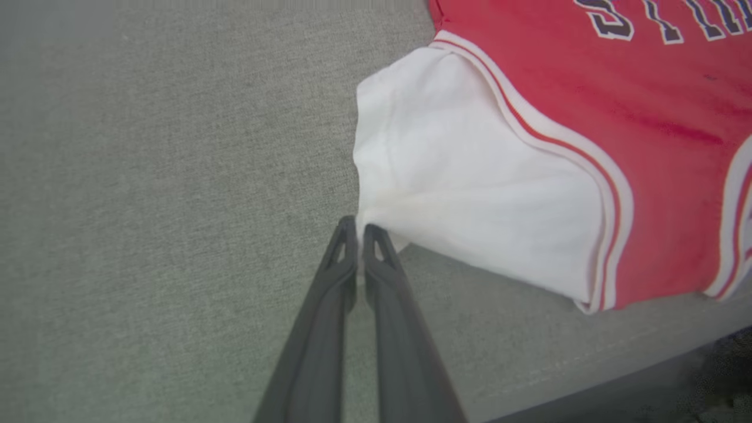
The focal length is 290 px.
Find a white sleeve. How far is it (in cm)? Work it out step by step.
Location: (470, 188)
Opposite edges: (356, 131), (602, 205)
Span in the image = √((602 - 356)² + (205 - 131)²) = 257 px
Actual span ≈ 11.6 cm
Distance from the camera = focal length · actual span / span in the image = 290 · 11.6 / 257 = 13.1 cm
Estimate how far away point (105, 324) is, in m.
0.13
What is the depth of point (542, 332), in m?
0.12
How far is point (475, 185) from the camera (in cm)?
12.9
